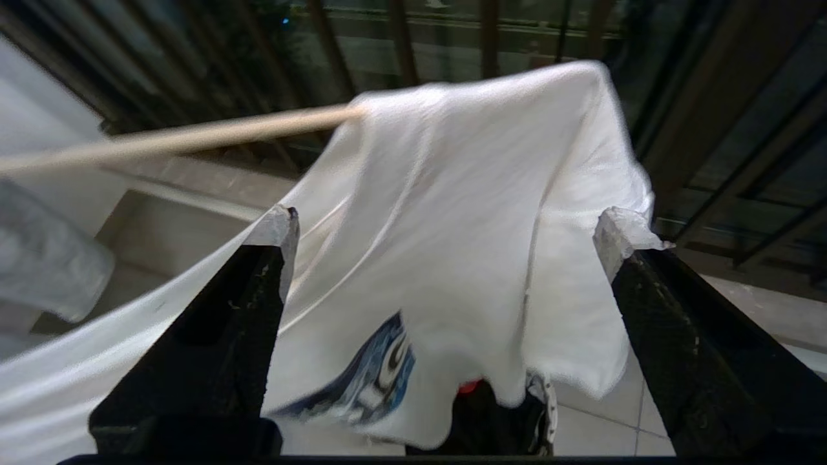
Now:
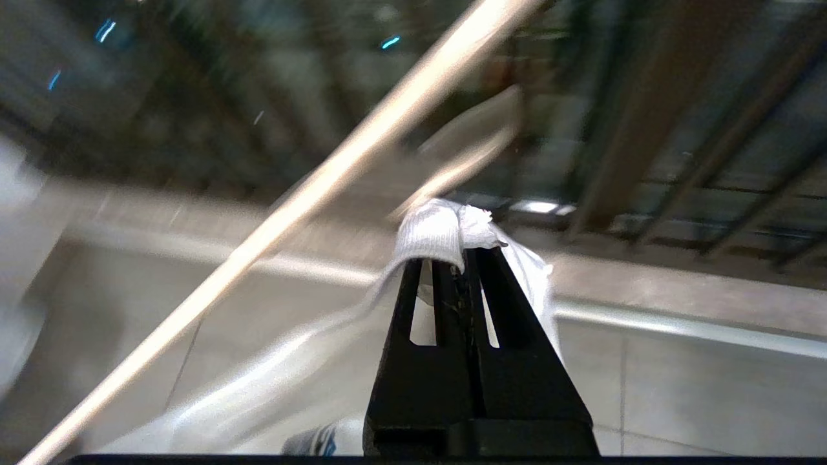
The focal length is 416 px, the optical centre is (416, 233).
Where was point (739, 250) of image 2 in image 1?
[775, 263]
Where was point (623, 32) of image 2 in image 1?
[680, 40]
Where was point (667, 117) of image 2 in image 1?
[714, 125]
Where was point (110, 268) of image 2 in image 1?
[164, 228]
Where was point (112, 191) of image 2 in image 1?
[172, 157]
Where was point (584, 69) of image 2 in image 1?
[637, 73]
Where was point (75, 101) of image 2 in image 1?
[153, 70]
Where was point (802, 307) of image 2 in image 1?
out of view
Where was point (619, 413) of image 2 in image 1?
[636, 411]
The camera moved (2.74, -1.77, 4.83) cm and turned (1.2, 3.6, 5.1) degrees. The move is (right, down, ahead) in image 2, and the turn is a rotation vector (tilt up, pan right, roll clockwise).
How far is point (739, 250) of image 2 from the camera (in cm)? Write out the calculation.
Match in image 1: (775, 263)
Lens distortion: small
Without the rotation = (775, 263) rotated by (-1.2, -3.6, -5.1) degrees = (734, 241)
Shift in y = 241 - 250 = -9 px, too small to triangulate
Estimated depth: about 79.7 cm
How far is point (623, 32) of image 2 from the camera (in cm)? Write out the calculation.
Match in image 1: (680, 40)
Lens distortion: small
Without the rotation = (680, 40) rotated by (-1.2, -3.6, -5.1) degrees = (626, 37)
Shift in y = 37 - 32 = 5 px, too small to triangulate
Estimated depth: about 46.7 cm
